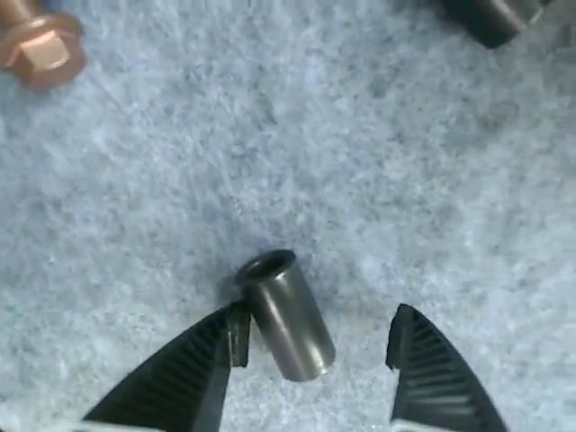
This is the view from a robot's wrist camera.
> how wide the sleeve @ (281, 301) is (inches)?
0.7 in
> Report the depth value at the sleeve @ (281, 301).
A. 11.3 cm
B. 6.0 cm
A. 11.3 cm
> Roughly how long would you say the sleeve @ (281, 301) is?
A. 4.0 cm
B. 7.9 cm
A. 4.0 cm
